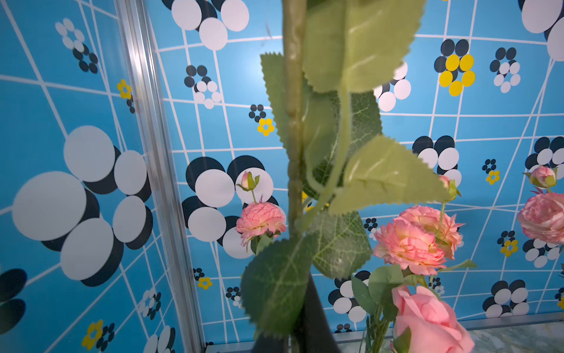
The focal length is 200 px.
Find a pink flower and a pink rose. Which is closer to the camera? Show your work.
Pink flower: at (406, 246), depth ≈ 21.9 cm
Pink rose: at (263, 218), depth ≈ 30.3 cm
Depths: 21.9 < 30.3
Closer: pink flower
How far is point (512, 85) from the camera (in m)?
0.47
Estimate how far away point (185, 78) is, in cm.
41.3
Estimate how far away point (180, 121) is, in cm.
43.3
